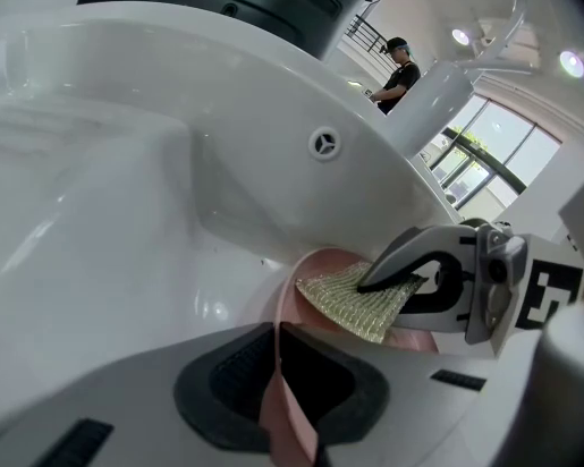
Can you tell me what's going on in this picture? Inside a glossy white basin, one gripper holds a pink dish while another presses a shiny gold scrubbing cloth against it, with a person in a black cap standing in the background.
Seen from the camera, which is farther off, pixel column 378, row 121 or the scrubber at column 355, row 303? Pixel column 378, row 121
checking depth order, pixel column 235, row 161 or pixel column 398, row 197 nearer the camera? Pixel column 235, row 161
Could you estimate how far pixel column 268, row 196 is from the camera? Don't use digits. One hundred forty-seven millimetres
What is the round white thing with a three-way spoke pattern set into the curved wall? It looks like the overflow hole cover of a sink or basin.
